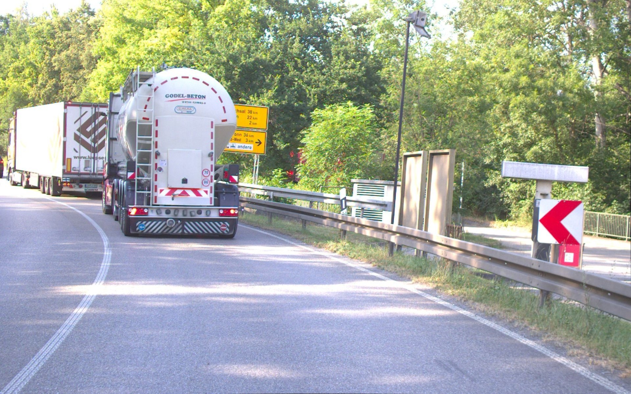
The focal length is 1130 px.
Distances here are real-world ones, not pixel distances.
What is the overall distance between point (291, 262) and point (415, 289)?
13.3ft

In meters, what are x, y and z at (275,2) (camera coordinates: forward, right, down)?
(56.82, -1.91, -9.58)

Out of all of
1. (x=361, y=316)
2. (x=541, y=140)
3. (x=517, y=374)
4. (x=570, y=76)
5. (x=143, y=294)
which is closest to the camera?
(x=517, y=374)

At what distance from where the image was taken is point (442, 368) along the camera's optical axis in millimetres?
8839

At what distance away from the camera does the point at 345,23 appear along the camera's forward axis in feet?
191

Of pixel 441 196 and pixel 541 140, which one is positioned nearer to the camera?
pixel 441 196

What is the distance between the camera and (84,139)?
151 feet

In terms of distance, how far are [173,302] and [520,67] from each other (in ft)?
120

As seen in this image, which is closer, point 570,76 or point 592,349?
point 592,349

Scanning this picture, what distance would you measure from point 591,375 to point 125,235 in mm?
17242

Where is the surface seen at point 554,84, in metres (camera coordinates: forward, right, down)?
(47.19, 10.10, -4.53)

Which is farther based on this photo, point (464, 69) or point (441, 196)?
point (464, 69)

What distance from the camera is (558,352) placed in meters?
9.88

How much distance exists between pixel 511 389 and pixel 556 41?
45.8m

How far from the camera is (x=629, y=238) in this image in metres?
44.9

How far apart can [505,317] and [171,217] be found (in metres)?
13.4

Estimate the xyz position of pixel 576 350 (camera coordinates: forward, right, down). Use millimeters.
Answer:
(9739, 2278, 1353)

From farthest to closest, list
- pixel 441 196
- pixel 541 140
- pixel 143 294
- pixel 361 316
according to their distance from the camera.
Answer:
pixel 541 140 → pixel 441 196 → pixel 143 294 → pixel 361 316

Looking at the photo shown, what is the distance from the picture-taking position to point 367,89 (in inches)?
2177

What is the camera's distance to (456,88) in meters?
38.7

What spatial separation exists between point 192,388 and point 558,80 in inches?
1628

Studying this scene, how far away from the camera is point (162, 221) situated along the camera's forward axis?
2433 cm

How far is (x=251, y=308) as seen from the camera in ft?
40.4
